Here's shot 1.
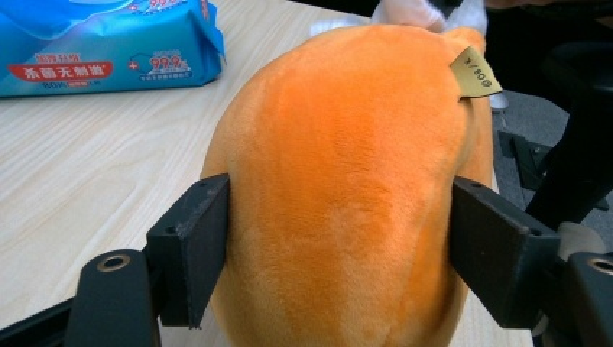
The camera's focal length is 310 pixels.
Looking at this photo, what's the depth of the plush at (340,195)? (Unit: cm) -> 7.1 centimeters
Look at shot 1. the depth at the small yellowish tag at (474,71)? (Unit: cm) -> 8.5 centimeters
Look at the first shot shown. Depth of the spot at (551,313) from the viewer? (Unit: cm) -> 6.1 centimeters
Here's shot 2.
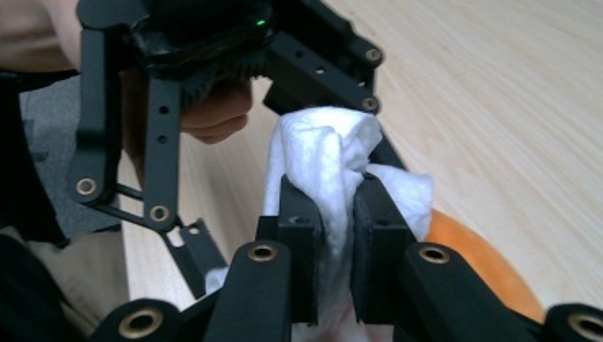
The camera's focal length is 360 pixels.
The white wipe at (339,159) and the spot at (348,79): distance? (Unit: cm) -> 6.2 centimeters
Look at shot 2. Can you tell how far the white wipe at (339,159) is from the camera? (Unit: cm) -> 8.7 centimeters
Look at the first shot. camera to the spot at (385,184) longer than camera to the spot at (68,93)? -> no
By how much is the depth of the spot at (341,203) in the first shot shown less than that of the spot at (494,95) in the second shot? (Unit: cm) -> 26.4 centimeters
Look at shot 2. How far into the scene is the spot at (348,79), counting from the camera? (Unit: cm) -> 13.9 centimeters
